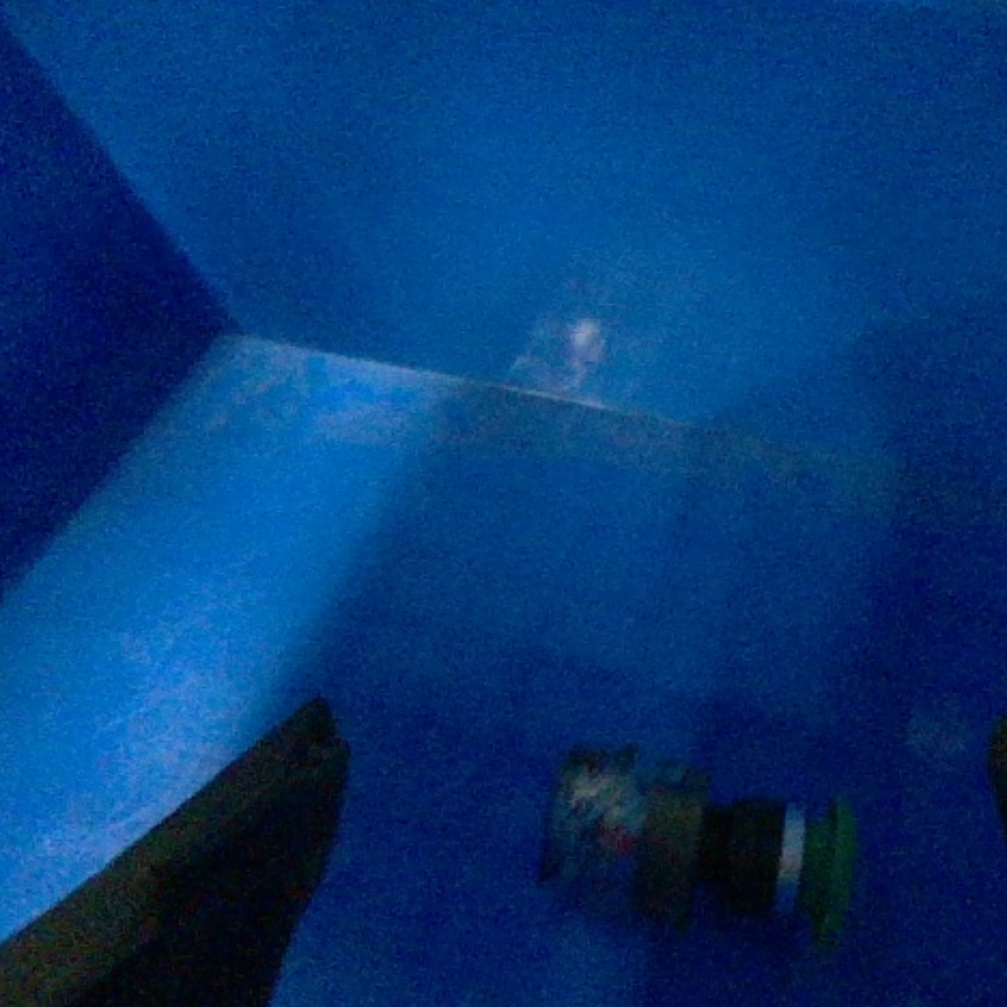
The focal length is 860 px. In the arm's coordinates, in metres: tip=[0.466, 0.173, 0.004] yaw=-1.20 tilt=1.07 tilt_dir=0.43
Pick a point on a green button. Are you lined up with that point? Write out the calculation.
Green button: pixel (711, 844)
Going straight down, the gripper lands at: (681, 896)
Offset right in the image ≈ 0.009 m
Offset up in the image ≈ 0.014 m
Image right, in the arm's axes = (cos(yaw), sin(yaw)) = (cos(-1.20), sin(-1.20)) = (0.362, -0.932)
Image up, in the arm's axes = (-sin(yaw), cos(yaw)) = (0.932, 0.362)
Move = offset right · image right + offset up · image up = 0.009 · (0.362, -0.932) + 0.014 · (0.932, 0.362) = (0.016, -0.003) m
Goal = tip + move = (0.466, 0.173) + (0.016, -0.003) = (0.482, 0.170) m
Length of the move = √(0.016² + (-0.003)²) = 0.016 m
Lined up (within 0.02 m)? 0.016 < 0.02, so yes
